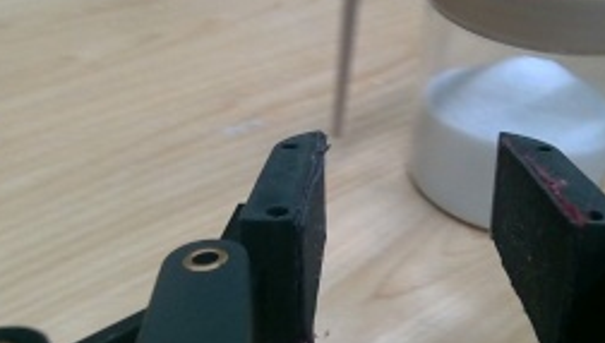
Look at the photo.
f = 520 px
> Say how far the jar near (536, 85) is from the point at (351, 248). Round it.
Around 3 in.
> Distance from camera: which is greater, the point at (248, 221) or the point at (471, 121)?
The point at (471, 121).
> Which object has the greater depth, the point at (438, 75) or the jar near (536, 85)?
The point at (438, 75).
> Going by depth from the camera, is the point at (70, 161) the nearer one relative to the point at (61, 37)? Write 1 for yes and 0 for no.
1
